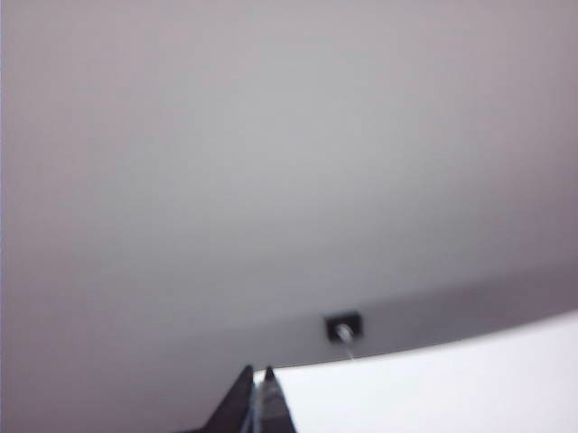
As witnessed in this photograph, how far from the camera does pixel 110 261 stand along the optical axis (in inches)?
31.29

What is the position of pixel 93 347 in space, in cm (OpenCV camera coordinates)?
(-44.1, 28.3, 89.5)

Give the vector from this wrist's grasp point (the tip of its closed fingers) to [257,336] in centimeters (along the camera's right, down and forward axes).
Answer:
(-8.1, 24.0, 85.8)

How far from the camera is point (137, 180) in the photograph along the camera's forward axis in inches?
28.69

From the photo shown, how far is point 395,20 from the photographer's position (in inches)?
25.32

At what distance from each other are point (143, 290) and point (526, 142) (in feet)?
2.612

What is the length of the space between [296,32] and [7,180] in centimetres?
54.5

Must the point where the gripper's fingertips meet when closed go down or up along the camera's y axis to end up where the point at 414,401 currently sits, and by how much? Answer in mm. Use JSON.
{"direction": "down", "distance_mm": 180}

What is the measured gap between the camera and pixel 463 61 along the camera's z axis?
680 mm

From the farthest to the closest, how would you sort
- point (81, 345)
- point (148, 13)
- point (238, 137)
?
point (81, 345) > point (238, 137) > point (148, 13)

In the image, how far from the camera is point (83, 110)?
0.666 metres

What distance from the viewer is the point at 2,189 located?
2.316 ft

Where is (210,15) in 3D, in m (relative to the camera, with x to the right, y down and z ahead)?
(-0.130, -0.306, 0.624)

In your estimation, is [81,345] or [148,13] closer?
[148,13]

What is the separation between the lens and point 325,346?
99.6 cm

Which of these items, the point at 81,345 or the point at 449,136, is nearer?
the point at 449,136

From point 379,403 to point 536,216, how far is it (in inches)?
23.12

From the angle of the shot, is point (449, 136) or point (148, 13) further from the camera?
point (449, 136)

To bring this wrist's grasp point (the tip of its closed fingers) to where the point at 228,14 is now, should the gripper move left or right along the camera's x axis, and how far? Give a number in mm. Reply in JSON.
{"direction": "left", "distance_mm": 93}

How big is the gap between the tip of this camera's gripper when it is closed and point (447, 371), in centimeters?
48.9

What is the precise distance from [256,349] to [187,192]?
0.436 meters

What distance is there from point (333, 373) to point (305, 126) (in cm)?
40.4

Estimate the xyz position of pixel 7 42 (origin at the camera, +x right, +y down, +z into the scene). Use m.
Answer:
(-0.436, -0.264, 0.616)

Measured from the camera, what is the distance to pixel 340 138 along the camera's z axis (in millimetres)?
726

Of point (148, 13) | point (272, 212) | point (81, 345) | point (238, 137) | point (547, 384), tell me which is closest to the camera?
point (547, 384)

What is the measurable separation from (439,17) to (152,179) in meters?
0.546

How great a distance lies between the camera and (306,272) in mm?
870
